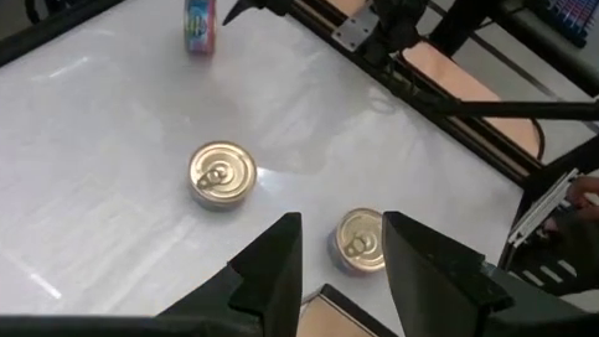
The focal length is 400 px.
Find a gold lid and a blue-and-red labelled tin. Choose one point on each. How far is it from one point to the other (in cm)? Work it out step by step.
Gold lid: pixel (357, 234), depth ~ 52.2 cm
Blue-and-red labelled tin: pixel (201, 4), depth ~ 57.1 cm
Gap across the image ~ 38.5 cm
Depth gap = 57.1 - 52.2 = 4.9 cm
Straight-line distance = sqrt(gap across the image**2 + depth gap**2) = sqrt(38.5**2 + 4.9**2) = 38.8 cm
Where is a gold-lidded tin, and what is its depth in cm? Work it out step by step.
Location: (222, 171)
Opposite edges: (189, 175), (256, 175)
Span in pixels = 256 - 189 = 67 px
True span ~ 8.3 cm
Depth = focal length * true span / span in pixels = 400 * 8.3 / 67 = 49.6 cm
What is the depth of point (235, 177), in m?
0.51
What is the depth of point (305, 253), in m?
0.53
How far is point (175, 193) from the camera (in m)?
0.52
